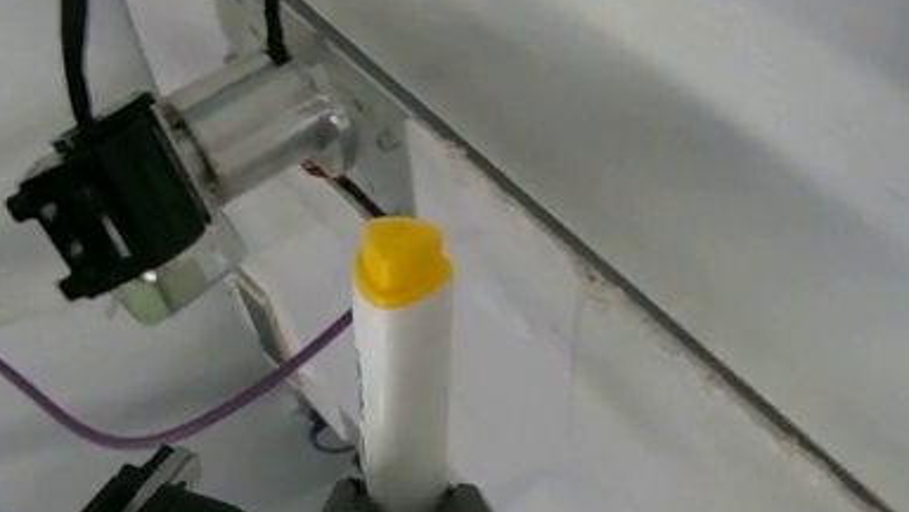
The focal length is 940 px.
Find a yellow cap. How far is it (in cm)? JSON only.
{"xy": [403, 266], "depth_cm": 11.1}
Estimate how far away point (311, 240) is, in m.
0.71
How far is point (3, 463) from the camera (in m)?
1.14
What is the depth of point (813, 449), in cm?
33.6
